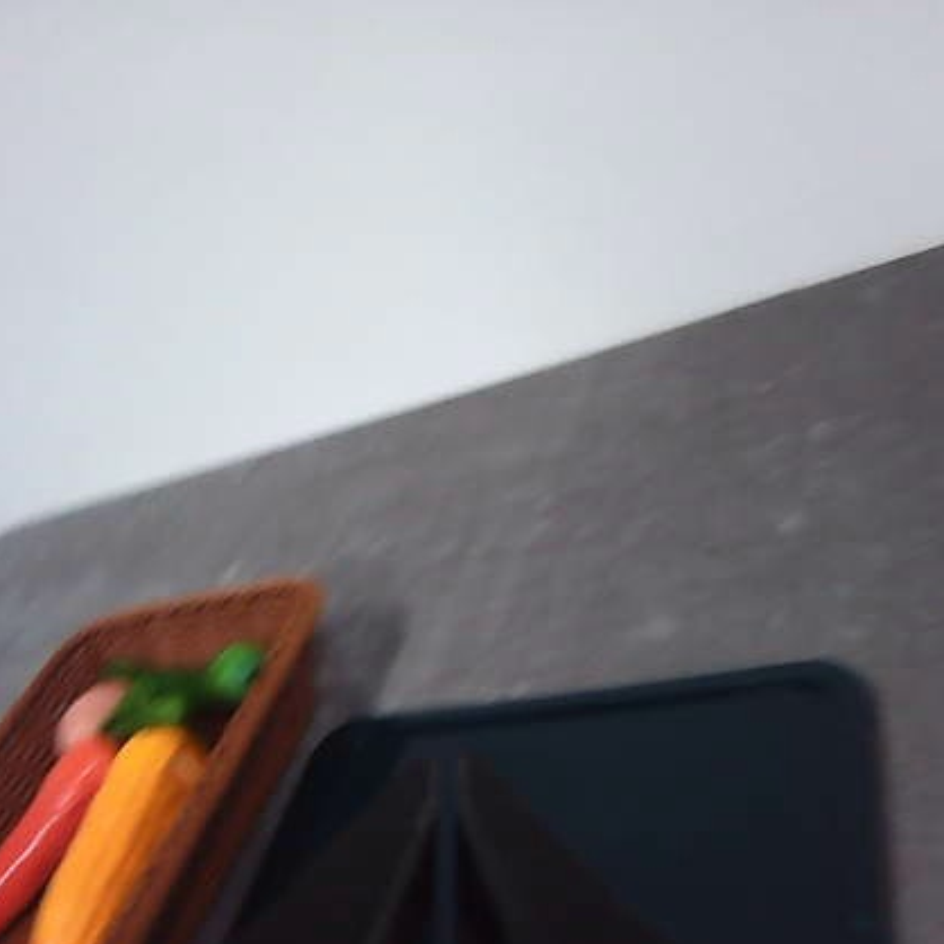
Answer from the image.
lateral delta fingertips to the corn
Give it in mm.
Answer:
left 133 millimeters
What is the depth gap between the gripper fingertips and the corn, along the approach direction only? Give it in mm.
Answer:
around 306 millimeters
